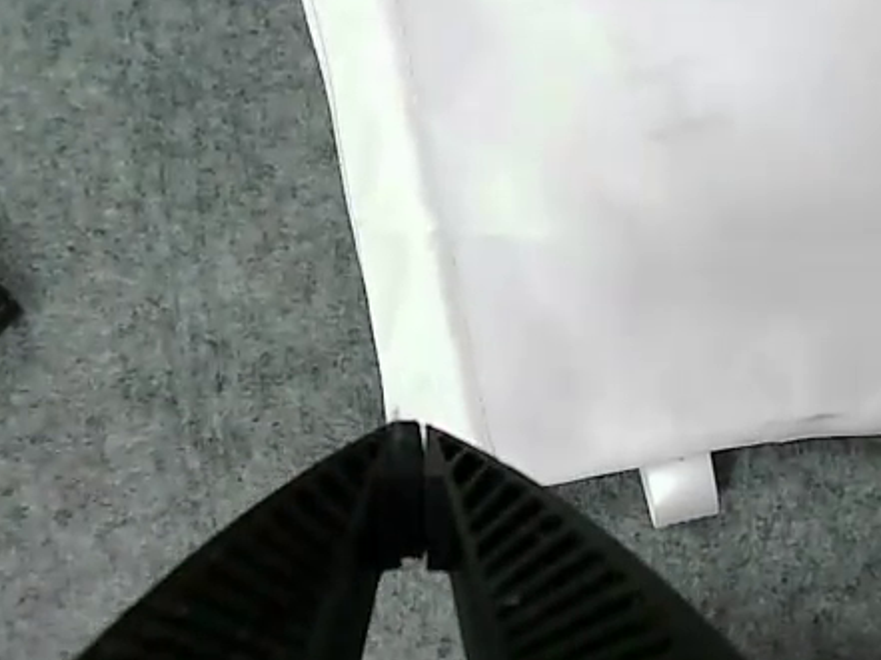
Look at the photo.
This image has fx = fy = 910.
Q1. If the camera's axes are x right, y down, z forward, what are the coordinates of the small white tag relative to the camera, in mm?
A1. [47, 39, 194]

